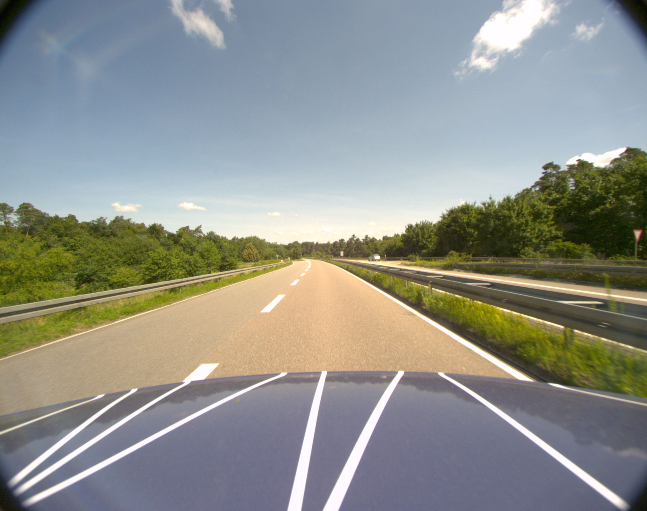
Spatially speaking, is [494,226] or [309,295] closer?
[309,295]

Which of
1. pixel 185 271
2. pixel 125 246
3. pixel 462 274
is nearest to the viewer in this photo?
pixel 462 274

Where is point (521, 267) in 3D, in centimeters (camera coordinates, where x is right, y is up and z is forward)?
(1011, -48, 1170)

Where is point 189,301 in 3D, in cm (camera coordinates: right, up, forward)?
(-554, -179, 933)

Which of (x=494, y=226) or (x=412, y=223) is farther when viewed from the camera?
(x=412, y=223)

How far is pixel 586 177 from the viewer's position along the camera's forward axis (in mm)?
26659

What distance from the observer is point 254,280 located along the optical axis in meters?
16.8

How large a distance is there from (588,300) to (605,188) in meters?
27.9

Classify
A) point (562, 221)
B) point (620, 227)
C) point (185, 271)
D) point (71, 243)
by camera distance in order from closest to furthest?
point (620, 227), point (562, 221), point (185, 271), point (71, 243)

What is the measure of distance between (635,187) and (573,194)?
504 cm

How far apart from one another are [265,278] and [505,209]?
90.7 feet

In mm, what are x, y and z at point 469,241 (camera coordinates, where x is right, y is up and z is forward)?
(20336, 2267, 32026)

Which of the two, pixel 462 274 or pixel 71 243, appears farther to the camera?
pixel 71 243

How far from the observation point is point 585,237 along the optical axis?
24.2 m

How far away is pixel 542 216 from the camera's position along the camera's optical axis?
974 inches

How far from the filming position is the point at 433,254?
4123 centimetres

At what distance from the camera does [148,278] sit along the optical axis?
36318mm

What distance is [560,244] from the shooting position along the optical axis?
2156 cm

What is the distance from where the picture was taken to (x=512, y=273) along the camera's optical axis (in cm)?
1227

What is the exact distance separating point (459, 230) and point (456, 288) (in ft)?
102

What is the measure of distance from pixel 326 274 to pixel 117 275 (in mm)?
38049

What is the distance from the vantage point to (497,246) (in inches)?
1092

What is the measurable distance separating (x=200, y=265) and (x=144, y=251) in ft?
52.0
